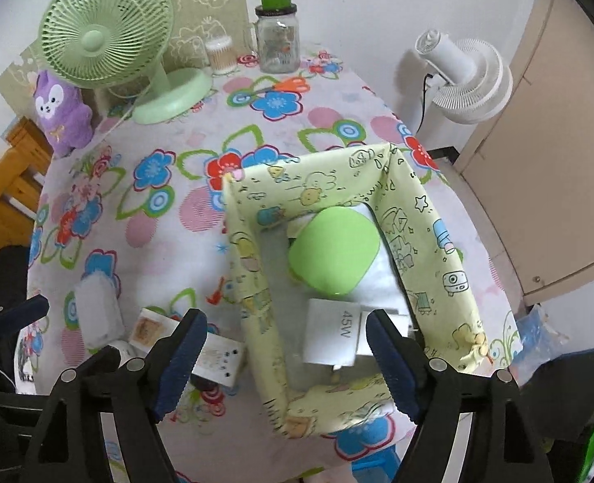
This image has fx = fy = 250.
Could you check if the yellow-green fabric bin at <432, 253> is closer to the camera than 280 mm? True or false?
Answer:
True.
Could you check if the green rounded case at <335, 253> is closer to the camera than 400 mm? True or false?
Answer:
True.
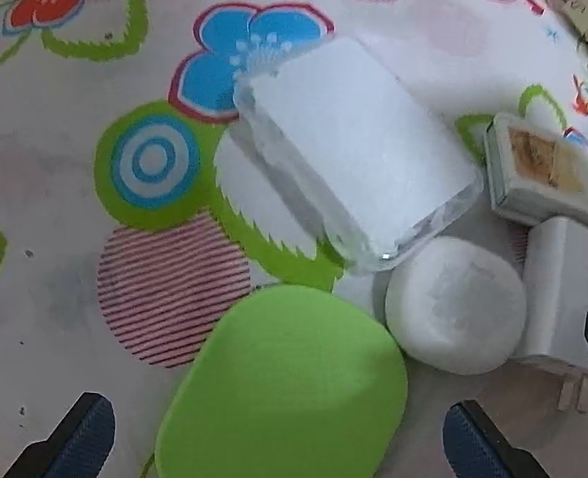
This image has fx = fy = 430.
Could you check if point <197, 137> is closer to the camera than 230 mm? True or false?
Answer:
True.
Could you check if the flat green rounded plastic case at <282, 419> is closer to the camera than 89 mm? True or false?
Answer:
False.
